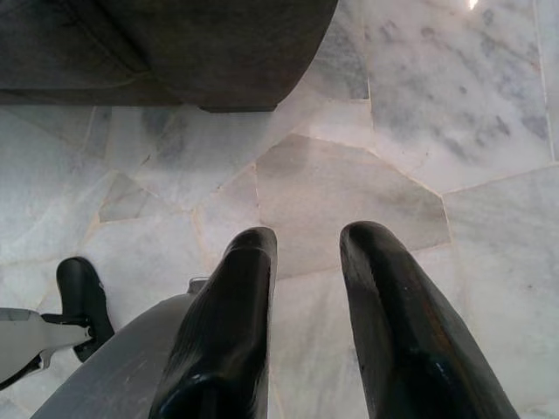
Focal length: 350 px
depth of the surface at <17, 120>
Reply in plain English.
Answer:
That's 0.670 m.
Is the surface at <448, 49> at less than 1.4 m from the camera? Yes or no?
Answer:
Yes.
Need to know the nearer one: the surface at <484, 329> or the surface at <255, 232>. Reply in plain English.
Answer:
The closer one is the surface at <255, 232>.
Could you estimate how far the surface at <449, 125> is from the camera? Reply in plain English.
Answer:
Roughly 0.647 m.
How far is the surface at <255, 232> to the surface at <449, 125>? Reply in plain English.
Answer:
Approximately 0.661 m.
Work out how far the surface at <541, 285> is from the camera's viewpoint. Reply in plain English.
Answer:
Approximately 0.636 m.
Quick one: depth of the surface at <351, 40>? Reply in plain English.
Answer:
Close to 0.657 m.
